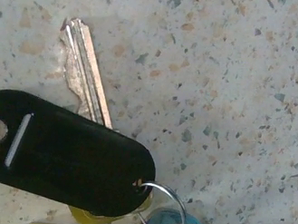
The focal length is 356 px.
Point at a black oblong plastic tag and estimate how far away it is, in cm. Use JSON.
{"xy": [58, 153], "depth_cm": 8.3}
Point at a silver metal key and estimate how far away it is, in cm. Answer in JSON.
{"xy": [85, 67], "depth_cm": 8.7}
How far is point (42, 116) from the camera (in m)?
0.080
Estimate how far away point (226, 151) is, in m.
0.112
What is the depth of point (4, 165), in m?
0.079
